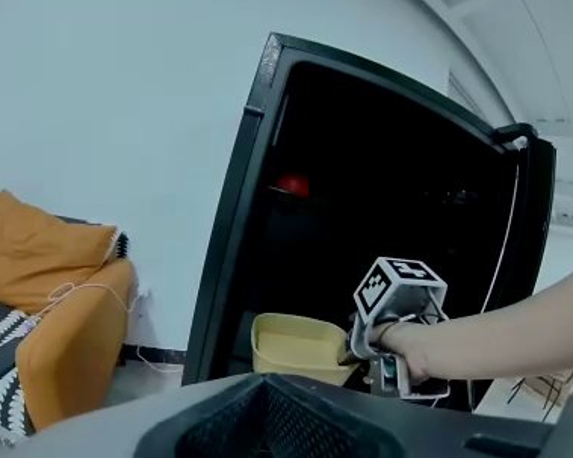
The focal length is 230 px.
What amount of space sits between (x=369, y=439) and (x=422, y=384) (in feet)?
0.848

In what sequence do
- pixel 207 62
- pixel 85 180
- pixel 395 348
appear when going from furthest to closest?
pixel 207 62
pixel 85 180
pixel 395 348

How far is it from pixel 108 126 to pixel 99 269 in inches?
22.30

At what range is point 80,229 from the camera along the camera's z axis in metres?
0.620

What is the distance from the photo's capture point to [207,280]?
0.769 feet

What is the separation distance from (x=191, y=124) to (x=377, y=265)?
88.7cm

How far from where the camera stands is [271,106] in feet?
0.767

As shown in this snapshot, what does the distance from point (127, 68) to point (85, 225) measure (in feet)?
2.151

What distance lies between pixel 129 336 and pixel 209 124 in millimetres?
1010

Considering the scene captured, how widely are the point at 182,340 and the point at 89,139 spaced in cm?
97.6

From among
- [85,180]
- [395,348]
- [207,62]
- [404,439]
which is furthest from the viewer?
[207,62]

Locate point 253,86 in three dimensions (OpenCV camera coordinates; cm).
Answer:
(-3.3, -15.7, 23.4)

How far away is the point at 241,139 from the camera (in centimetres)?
23.3

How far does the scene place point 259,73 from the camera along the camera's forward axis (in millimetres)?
233

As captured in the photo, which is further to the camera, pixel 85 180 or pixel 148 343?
pixel 148 343

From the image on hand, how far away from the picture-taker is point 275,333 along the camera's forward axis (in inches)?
14.60

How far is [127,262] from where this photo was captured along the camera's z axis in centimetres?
79.0

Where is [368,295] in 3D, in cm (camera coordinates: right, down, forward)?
(10.5, 8.2, 27.6)

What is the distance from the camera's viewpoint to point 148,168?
0.808 m

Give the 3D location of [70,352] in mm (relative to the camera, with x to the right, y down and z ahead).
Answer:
(-423, 231, 290)

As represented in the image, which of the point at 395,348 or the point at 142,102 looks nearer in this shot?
the point at 395,348

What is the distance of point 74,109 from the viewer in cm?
65.6

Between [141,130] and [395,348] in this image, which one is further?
[141,130]
